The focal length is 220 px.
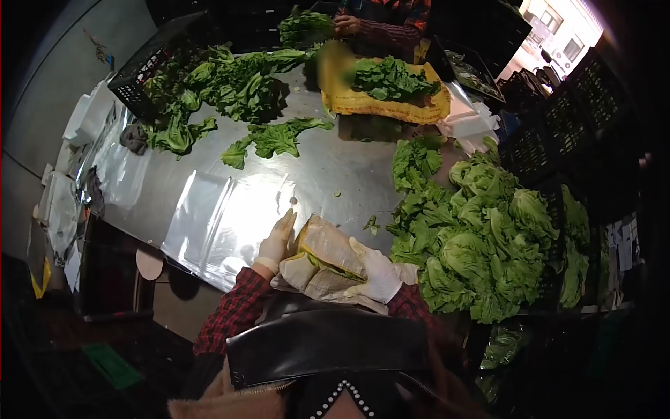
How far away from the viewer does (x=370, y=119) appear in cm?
76.7

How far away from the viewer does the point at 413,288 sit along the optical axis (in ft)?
1.36

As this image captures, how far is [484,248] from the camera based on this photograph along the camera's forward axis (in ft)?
1.67

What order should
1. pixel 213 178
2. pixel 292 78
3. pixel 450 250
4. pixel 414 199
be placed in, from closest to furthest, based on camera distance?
pixel 450 250 → pixel 414 199 → pixel 213 178 → pixel 292 78

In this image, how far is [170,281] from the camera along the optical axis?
131.3cm

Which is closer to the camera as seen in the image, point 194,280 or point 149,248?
point 149,248

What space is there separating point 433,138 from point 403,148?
0.18 metres

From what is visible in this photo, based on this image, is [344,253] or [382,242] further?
[382,242]

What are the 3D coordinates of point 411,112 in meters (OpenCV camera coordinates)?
(0.302, -0.341, 0.662)

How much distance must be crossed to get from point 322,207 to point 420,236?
324 millimetres

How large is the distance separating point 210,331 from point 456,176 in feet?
2.84

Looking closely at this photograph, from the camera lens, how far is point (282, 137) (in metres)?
0.75

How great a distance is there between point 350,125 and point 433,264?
57.1 centimetres

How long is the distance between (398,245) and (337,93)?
1.829ft

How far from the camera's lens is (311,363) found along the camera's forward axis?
0.19 metres

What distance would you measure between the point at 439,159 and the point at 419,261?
0.41 metres

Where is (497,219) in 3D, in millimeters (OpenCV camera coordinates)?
(506, 31, 483)

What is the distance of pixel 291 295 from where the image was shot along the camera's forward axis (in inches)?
23.30

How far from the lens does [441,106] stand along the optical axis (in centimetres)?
62.9

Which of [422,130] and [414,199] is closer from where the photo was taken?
[414,199]

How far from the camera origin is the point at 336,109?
2.178ft

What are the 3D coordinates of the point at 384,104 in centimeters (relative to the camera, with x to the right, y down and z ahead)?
(20.2, -36.1, 65.9)

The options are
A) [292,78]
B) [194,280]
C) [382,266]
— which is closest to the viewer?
[382,266]
